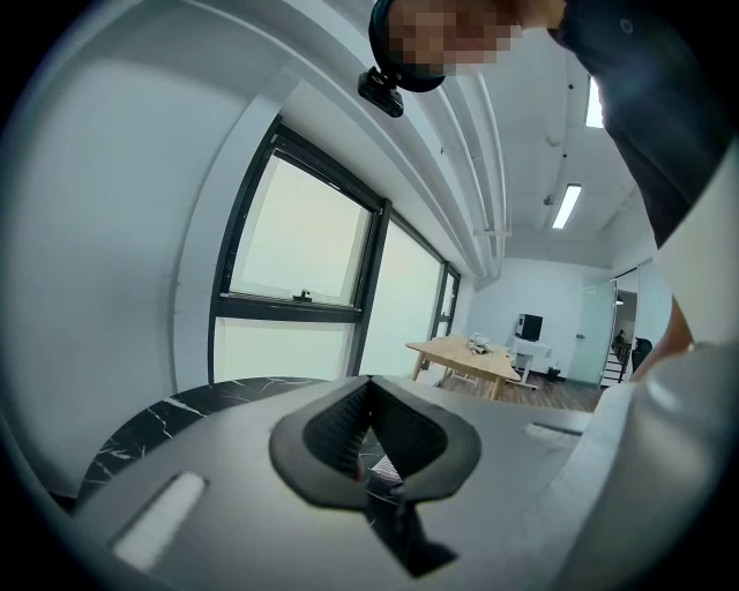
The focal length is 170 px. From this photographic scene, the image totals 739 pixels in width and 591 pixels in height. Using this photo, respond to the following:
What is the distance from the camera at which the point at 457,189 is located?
1.19 metres

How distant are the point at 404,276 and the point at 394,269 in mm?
201

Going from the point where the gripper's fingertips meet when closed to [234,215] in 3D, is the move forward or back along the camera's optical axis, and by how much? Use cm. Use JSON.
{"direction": "forward", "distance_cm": 43.6}

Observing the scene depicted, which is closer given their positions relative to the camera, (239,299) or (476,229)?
(239,299)

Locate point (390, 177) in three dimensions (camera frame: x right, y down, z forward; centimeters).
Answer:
(13.8, -69.9, 94.3)

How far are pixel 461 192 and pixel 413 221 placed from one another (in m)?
0.47

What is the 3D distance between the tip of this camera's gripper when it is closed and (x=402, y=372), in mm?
2134

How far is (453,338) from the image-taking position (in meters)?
1.76

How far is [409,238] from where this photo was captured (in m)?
1.67

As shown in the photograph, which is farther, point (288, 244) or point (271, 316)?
point (288, 244)

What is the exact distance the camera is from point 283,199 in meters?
0.77

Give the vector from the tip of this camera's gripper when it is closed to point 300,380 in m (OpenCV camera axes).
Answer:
(-0.237, 0.248, 0.424)

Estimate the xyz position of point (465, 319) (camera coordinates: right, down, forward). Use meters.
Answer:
(1.794, 0.503, 2.937)

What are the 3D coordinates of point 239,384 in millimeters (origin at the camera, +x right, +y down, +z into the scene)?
(-377, 274, 406)

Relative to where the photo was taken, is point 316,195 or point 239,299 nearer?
point 239,299

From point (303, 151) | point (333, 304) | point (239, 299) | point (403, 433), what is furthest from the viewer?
point (333, 304)

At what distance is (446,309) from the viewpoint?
288.2 cm

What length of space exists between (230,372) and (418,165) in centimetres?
166.6

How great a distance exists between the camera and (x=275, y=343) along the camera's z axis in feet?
2.75

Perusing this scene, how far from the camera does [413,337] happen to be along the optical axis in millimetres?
2059

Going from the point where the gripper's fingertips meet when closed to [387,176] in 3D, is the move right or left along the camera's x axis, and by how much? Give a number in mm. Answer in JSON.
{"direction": "right", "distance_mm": 108}

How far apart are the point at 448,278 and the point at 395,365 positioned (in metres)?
1.72

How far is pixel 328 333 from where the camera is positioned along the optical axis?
3.590ft

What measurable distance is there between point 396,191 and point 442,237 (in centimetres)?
82.1

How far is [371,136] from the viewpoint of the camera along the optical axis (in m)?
0.67

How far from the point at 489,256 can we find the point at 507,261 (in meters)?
1.46

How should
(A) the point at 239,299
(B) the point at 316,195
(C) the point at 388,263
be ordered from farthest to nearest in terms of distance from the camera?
(C) the point at 388,263 → (B) the point at 316,195 → (A) the point at 239,299
